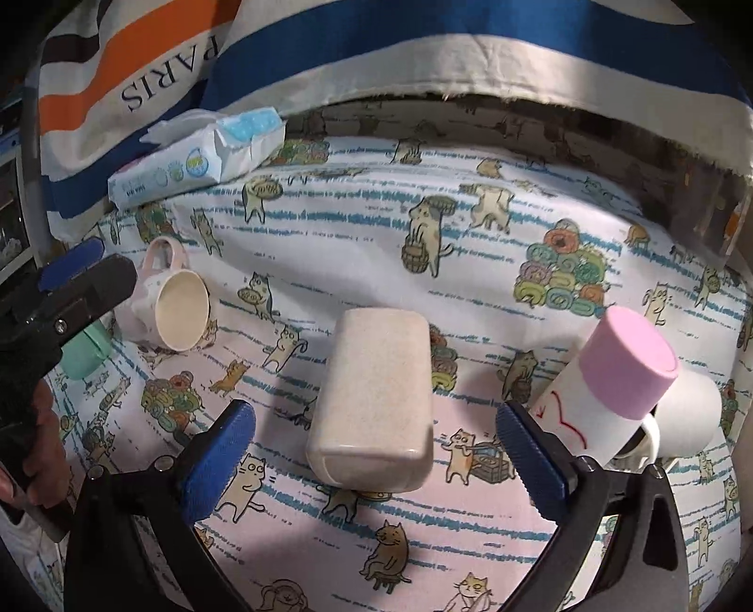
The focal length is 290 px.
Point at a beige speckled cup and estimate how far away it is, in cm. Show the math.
Location: (377, 396)
Opposite edges: (317, 398), (432, 402)
Span in the image = sqrt((432 - 317)^2 + (402 - 398)^2) = 115 px
True span: about 6.0 cm
Depth = focal length * true span / span in the image = 290 * 6.0 / 115 = 15.1 cm
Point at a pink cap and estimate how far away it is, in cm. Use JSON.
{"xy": [612, 382], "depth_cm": 11.1}
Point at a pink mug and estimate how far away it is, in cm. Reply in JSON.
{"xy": [172, 301], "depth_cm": 25.8}
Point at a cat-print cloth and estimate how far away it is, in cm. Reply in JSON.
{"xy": [358, 226], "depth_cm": 18.9}
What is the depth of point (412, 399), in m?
0.143
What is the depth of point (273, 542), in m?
0.125
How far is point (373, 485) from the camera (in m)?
0.139
